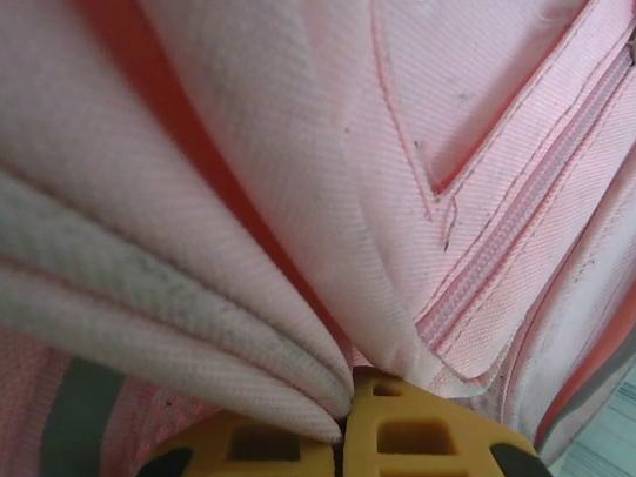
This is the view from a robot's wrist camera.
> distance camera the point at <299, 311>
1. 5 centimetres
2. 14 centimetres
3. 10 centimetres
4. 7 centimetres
4.
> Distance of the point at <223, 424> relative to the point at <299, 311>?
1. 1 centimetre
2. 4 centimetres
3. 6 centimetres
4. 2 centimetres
4.
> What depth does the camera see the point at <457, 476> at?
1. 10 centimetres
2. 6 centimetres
2.
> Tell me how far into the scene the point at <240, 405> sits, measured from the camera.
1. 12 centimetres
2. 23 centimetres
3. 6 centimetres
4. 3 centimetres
3.
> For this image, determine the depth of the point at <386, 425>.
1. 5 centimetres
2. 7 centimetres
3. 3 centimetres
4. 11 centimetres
2.
